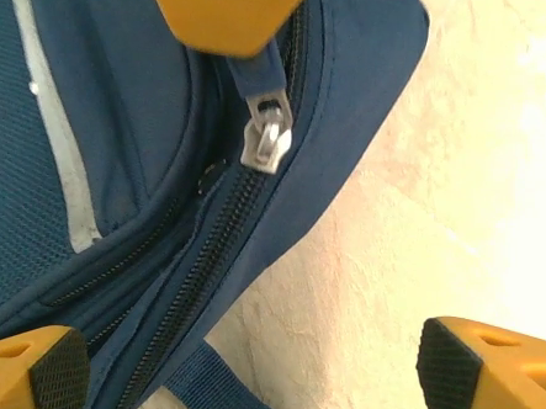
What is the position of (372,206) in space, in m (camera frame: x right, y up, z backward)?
(0.043, 0.000, -0.212)

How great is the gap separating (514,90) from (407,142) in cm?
5.1

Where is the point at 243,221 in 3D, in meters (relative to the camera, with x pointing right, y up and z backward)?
(-0.007, -0.004, -0.116)

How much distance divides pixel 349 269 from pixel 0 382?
158mm

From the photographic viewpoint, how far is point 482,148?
8.25 inches

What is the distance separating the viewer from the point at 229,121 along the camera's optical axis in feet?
0.458

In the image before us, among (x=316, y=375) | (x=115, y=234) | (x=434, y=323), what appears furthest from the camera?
(x=316, y=375)

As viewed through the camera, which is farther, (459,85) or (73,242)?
(459,85)

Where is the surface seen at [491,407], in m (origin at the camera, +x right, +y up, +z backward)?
(0.031, -0.029, -0.072)

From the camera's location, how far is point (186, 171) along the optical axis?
136 millimetres

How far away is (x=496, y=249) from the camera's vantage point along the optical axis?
0.202 metres

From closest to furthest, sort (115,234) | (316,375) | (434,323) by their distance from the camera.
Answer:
(434,323) < (115,234) < (316,375)

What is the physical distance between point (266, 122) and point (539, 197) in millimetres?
150

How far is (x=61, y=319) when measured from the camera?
14.2cm

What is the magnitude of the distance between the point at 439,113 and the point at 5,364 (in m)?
0.193

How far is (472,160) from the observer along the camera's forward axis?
0.209 meters

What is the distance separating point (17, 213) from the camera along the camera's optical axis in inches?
5.71

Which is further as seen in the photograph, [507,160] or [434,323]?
[507,160]

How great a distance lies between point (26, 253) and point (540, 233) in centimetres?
19.1

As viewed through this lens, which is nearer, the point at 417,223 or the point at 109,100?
the point at 109,100

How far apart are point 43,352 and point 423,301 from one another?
16.0 centimetres

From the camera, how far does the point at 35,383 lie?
74 millimetres

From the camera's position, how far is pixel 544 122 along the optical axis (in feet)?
0.680
